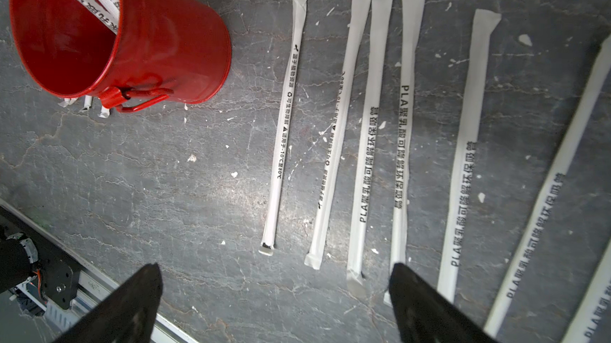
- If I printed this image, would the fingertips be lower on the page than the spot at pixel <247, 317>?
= no
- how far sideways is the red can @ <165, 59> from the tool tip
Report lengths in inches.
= 3.0 to the left
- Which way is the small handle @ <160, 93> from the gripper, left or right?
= left
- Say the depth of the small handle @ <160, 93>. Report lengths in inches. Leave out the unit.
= 6.5
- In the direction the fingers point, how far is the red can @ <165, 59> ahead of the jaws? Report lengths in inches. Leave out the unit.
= 3.9
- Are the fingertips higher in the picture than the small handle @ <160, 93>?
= no
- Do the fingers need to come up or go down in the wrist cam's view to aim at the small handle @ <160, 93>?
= up
